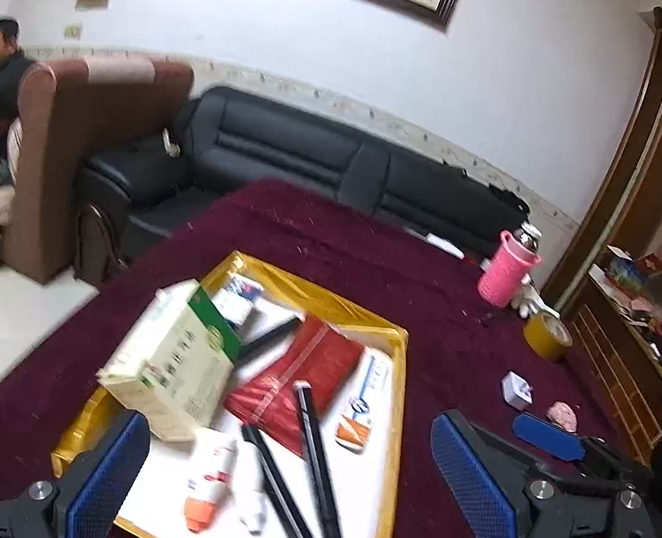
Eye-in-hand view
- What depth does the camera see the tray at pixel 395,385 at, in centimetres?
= 35
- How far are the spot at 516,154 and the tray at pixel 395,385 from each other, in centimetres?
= 182
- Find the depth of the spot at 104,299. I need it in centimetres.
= 32
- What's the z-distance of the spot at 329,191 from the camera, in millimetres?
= 1591
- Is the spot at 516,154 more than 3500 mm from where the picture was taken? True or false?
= False
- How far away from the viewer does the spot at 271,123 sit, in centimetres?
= 154
